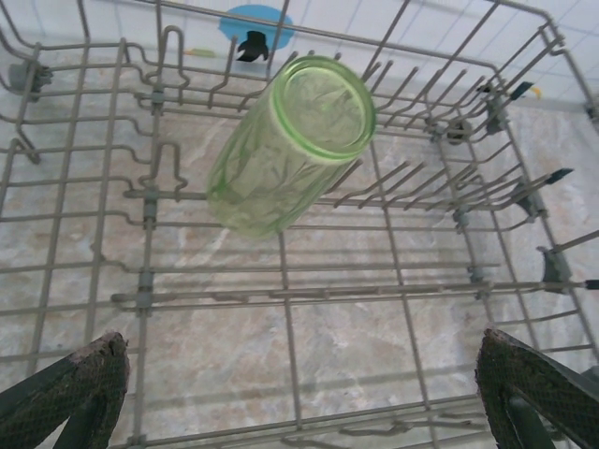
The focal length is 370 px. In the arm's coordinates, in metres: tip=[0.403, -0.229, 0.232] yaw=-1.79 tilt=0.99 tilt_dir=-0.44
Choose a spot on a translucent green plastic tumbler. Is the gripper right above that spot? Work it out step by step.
Translucent green plastic tumbler: at (309, 126)
Going straight down, the gripper lands at: (214, 392)
Gap right in the image ≈ 0.019 m
Gap up in the image ≈ 0.119 m
Image right, in the arm's axes = (cos(yaw), sin(yaw)) = (cos(-1.79), sin(-1.79)) = (-0.217, -0.976)
Image up, in the arm's axes = (-sin(yaw), cos(yaw)) = (0.976, -0.217)
Move = gap right × image right + gap up × image up = 0.019 × (-0.217, -0.976) + 0.119 × (0.976, -0.217) = (0.112, -0.044) m
Target = tip + move = (0.403, -0.229) + (0.112, -0.044) = (0.515, -0.273) m
Length of the move = √(0.112² + (-0.044)²) = 0.120 m
Lined up (within 0.02 m)? 0.120 ≥ 0.02, so no
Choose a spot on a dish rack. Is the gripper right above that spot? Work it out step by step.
Dish rack: at (80, 215)
Going straight down, the gripper lands at: (214, 392)
Gap right in the image ≈ -0.120 m
Gap up in the image ≈ 0.124 m
Image right, in the arm's axes = (cos(yaw), sin(yaw)) = (cos(-1.79), sin(-1.79)) = (-0.217, -0.976)
Image up, in the arm's axes = (-sin(yaw), cos(yaw)) = (0.976, -0.217)
Move = gap right × image right + gap up × image up = -0.120 × (-0.217, -0.976) + 0.124 × (0.976, -0.217) = (0.147, 0.090) m
Target = tip + move = (0.403, -0.229) + (0.147, 0.090) = (0.550, -0.139) m
Length of the move = √(0.147² + 0.090²) = 0.172 m
Lined up (within 0.02 m)? 0.172 ≥ 0.02, so no
